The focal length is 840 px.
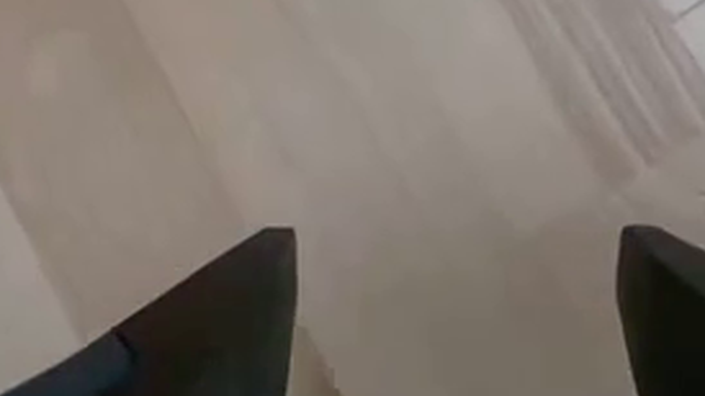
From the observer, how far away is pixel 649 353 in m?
0.097

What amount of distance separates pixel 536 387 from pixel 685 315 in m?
0.080

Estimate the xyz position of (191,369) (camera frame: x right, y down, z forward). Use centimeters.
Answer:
(-1.3, 1.4, 7.0)

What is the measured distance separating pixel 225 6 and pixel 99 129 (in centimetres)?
4.0

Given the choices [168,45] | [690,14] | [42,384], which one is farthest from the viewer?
[168,45]

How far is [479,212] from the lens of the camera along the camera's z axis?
16.5 cm

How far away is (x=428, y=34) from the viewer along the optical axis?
16.6cm

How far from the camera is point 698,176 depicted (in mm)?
154

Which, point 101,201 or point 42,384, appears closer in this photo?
point 42,384

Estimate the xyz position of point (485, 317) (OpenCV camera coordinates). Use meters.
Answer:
(0.026, 0.023, 0.165)

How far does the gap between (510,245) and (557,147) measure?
0.069ft

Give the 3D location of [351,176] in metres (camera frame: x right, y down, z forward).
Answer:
(0.000, -0.005, 0.171)

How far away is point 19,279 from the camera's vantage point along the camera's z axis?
0.632ft

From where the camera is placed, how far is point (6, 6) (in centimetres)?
19.1

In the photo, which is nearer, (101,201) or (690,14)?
(690,14)

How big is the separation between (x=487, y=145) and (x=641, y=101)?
0.031 meters

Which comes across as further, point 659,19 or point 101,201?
point 101,201

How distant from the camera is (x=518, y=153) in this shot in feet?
0.533

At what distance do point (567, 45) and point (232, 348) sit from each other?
0.106 meters

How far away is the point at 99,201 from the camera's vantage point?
0.612 ft

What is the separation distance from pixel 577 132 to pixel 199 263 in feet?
0.273

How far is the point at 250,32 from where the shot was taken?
0.577ft

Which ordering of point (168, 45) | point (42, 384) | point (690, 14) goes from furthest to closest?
point (168, 45), point (690, 14), point (42, 384)
